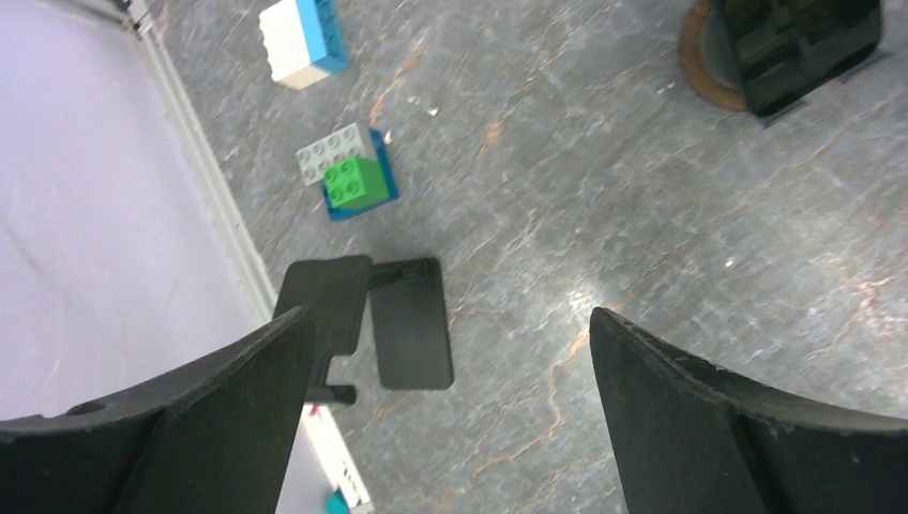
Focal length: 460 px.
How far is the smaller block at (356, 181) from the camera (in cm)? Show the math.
Actual size ≈ 4.9 cm
Endpoints: (326, 192), (382, 173)
Size in the image = √((382 − 326)² + (192 − 173)²) = 59 px
Depth = focal length × actual size / size in the image = 460 × 4.9 / 59 = 38.2 cm
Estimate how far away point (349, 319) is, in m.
0.280
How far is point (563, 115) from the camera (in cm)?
35.5
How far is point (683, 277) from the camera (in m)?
0.333
